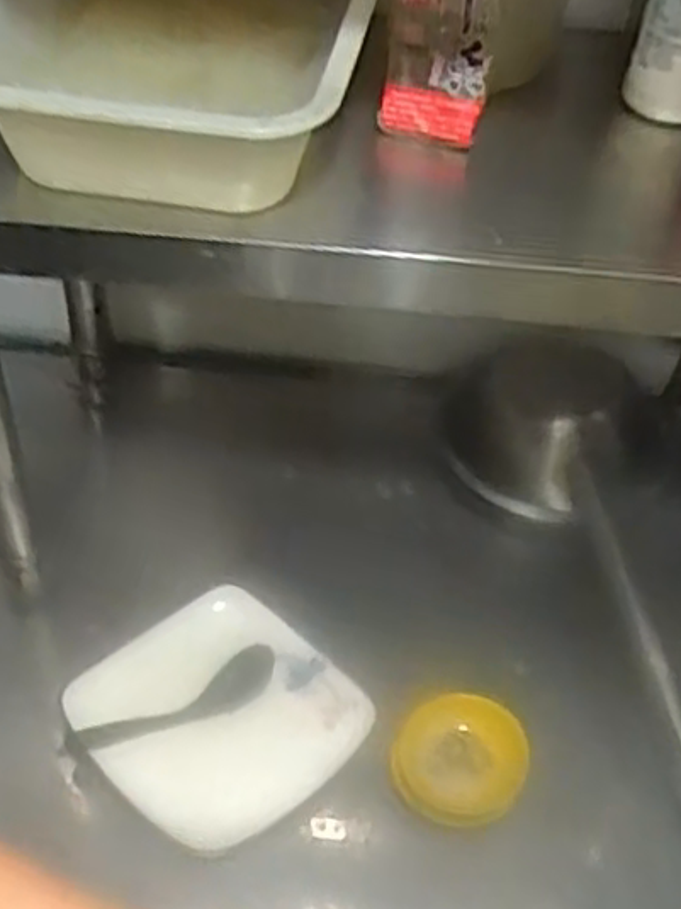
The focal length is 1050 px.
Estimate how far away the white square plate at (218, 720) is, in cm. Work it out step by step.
Edge pixels: (135, 637), (304, 806)
Real size ≈ 17.3 cm
Size in pixels = √((304 − 135)² + (806 − 637)²) = 239 px
Depth = focal length × real size ÷ size in pixels = 1050 × 17.3 ÷ 239 = 76.0 cm
